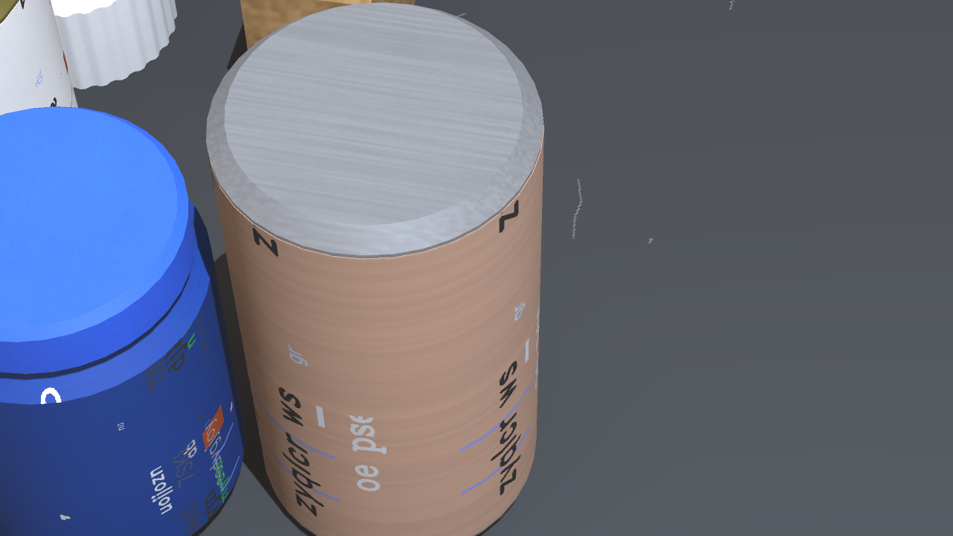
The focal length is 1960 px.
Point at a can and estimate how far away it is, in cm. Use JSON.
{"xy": [386, 265], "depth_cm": 36.6}
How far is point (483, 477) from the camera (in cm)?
43.9
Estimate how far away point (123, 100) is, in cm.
54.7
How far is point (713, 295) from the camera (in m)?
0.504
